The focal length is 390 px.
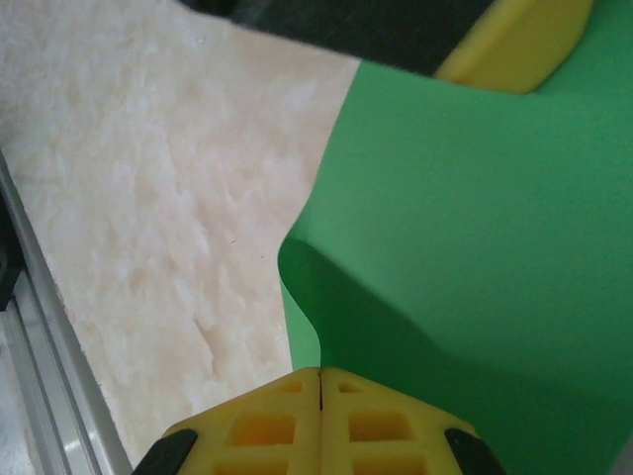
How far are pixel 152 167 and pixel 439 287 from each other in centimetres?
15.2

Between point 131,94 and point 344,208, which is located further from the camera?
point 131,94

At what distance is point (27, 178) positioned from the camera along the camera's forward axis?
11.45 inches

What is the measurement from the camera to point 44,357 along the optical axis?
25.2 cm

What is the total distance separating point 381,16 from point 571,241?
62 millimetres

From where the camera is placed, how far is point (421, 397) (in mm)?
94

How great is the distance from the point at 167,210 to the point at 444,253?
132 millimetres

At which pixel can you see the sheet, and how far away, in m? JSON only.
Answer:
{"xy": [475, 219], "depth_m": 0.091}

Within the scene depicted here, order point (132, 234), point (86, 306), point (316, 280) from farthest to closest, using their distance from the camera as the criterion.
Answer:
point (86, 306) > point (132, 234) > point (316, 280)

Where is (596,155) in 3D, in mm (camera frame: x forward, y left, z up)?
(83, -60, 18)

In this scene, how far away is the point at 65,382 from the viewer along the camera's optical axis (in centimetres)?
23.1

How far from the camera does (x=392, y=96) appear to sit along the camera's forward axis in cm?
11.2

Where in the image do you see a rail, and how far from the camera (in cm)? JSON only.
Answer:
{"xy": [40, 397], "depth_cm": 24.9}

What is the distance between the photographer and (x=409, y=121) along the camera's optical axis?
10.7 centimetres

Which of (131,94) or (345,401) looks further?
(131,94)

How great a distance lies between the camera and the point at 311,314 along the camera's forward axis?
111 millimetres

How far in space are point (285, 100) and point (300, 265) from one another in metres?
0.062

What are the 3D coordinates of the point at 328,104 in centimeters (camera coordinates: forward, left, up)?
(12.8, -0.4, 4.5)

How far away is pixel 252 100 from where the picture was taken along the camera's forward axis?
0.150 meters
